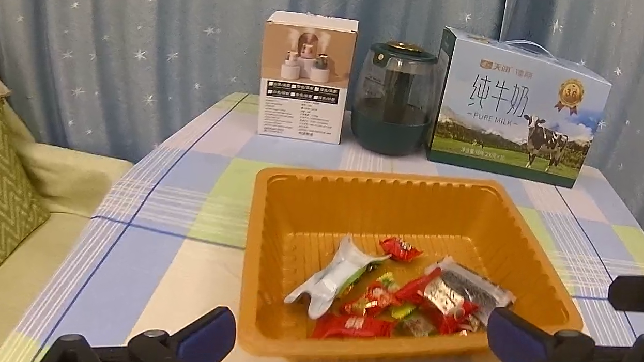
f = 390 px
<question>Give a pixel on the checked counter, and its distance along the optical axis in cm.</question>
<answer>(166, 247), 36.4 cm</answer>
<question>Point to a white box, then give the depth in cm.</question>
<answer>(304, 79), 54.1 cm</answer>
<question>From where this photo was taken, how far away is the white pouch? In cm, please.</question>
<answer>Seen from the camera, the white pouch lies at a depth of 33.9 cm.</answer>
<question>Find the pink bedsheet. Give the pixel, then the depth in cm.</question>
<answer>I don't see the pink bedsheet anywhere in the frame.</answer>
